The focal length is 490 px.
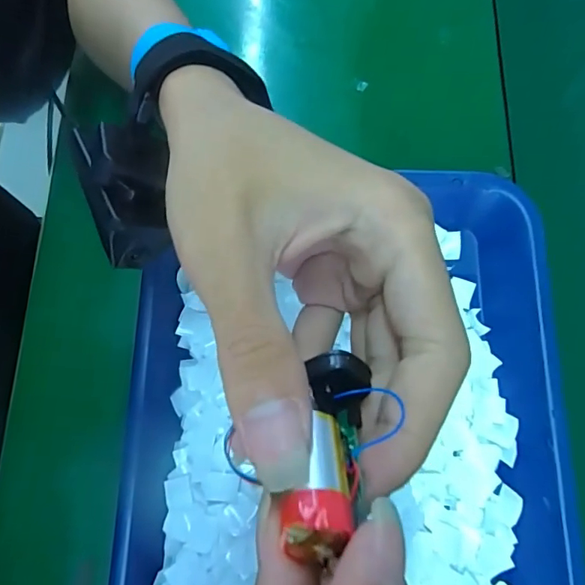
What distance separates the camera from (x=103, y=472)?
338mm

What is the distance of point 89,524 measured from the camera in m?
0.32

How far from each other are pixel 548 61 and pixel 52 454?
2.215 ft

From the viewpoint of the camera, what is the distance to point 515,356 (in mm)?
322

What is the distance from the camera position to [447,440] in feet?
1.01

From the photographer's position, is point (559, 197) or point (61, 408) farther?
point (559, 197)

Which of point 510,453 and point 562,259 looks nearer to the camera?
point 510,453

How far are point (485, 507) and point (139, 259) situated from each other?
24.5cm

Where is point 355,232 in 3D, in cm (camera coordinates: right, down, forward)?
(1.7, -1.7, 13.2)

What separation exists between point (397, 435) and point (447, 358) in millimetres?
23

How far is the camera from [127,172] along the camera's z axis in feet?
0.63

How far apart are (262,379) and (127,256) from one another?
117mm

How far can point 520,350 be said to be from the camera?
321mm

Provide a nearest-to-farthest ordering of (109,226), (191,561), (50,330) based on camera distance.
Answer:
1. (109,226)
2. (191,561)
3. (50,330)

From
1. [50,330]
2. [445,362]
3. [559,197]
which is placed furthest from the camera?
[559,197]

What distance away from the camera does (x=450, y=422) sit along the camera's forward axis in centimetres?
31.0

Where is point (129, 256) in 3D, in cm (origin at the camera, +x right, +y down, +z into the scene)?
(-7.1, -1.6, 20.6)

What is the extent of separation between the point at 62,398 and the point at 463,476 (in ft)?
0.90

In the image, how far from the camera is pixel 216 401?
30.6cm

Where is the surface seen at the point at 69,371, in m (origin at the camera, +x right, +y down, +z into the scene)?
(-0.163, 0.057, 0.352)

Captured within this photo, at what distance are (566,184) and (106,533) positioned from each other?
69.4cm

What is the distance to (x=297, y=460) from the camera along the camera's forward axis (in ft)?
0.35
